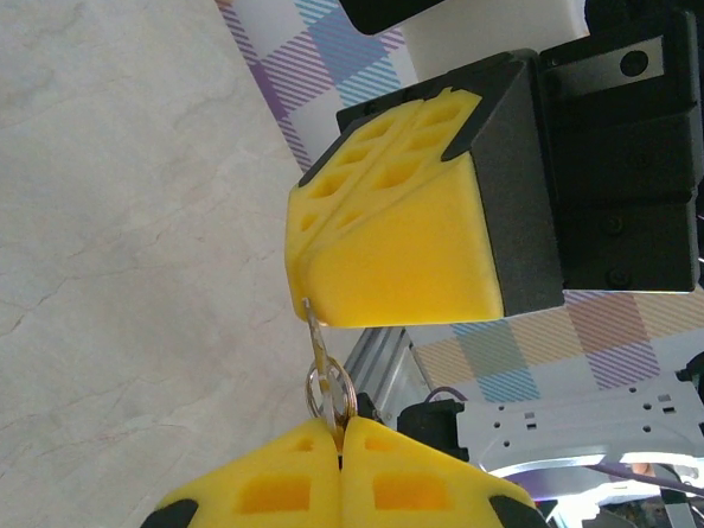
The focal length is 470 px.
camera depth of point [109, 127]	15.4 inches.
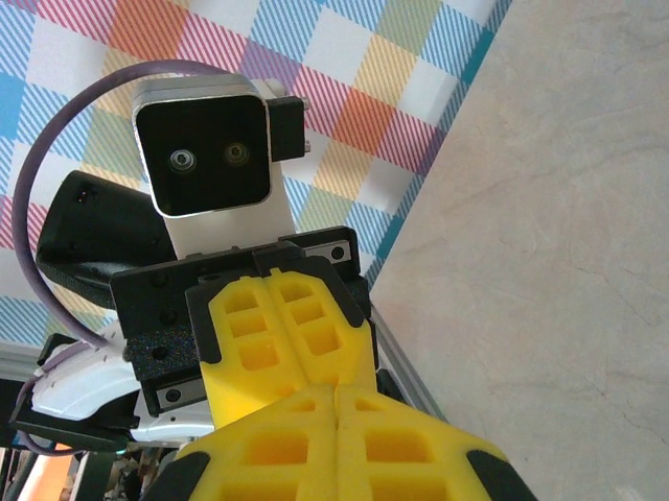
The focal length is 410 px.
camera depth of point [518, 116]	20.6 inches.
